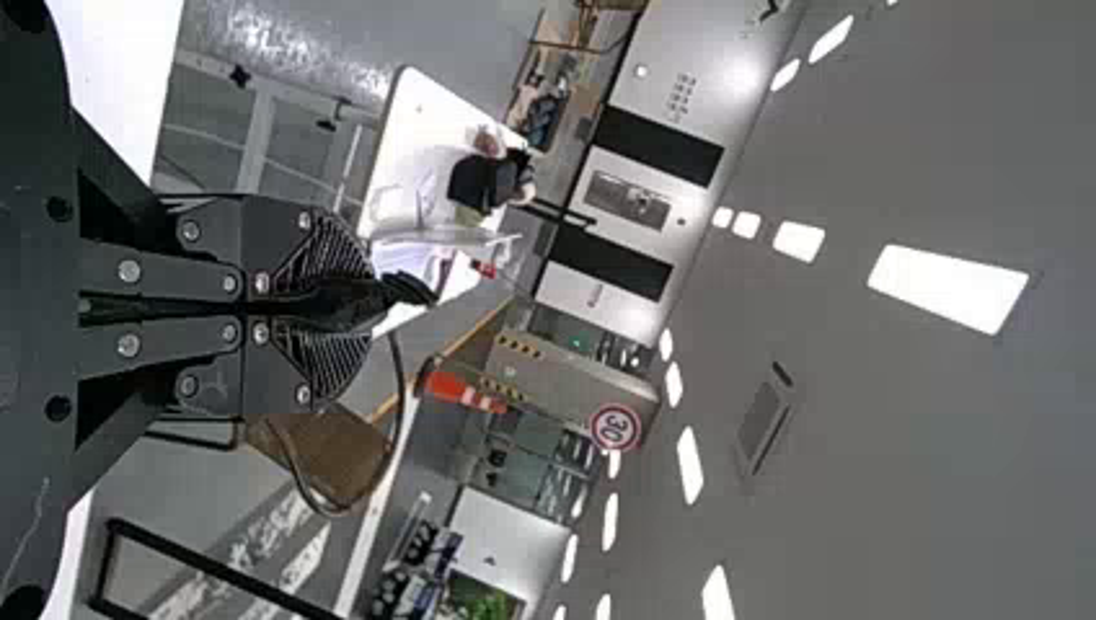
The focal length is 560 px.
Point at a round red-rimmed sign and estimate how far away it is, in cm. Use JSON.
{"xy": [613, 422], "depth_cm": 525.7}
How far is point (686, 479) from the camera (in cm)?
533.0
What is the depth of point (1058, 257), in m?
2.06
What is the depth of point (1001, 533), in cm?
184.5
